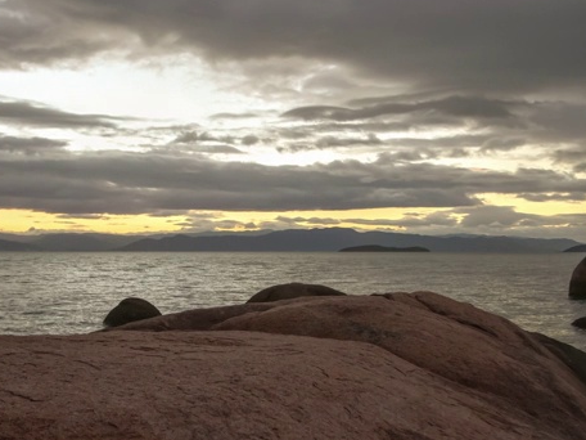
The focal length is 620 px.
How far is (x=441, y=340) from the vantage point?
8.63m

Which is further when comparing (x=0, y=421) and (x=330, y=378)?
(x=330, y=378)

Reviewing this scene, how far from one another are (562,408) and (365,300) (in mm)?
3035

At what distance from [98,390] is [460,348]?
5.36 meters

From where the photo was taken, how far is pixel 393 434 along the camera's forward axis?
5.28m

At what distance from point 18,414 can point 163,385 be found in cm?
120

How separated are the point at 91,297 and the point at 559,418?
4574 cm

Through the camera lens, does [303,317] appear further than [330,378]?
Yes

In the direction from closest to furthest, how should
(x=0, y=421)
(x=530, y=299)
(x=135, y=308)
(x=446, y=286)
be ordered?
(x=0, y=421) < (x=135, y=308) < (x=530, y=299) < (x=446, y=286)

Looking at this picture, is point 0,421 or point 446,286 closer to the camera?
point 0,421

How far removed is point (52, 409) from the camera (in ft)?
14.0

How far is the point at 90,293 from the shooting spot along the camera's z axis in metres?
53.0

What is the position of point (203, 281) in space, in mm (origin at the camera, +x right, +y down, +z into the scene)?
(-10866, 7438, 74898)

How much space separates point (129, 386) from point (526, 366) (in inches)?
255

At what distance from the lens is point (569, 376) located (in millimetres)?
10840

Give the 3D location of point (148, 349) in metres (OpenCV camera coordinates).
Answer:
(-1.53, 1.37, 6.49)

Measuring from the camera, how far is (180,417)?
14.5 feet

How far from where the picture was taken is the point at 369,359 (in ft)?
23.1

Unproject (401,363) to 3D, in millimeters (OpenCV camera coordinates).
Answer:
(1280, 1699, 7468)

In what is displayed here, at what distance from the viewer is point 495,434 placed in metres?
6.23

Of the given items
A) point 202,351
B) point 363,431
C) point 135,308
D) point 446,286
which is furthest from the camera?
point 446,286

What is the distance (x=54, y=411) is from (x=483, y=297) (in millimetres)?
54626

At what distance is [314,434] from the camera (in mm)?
4786
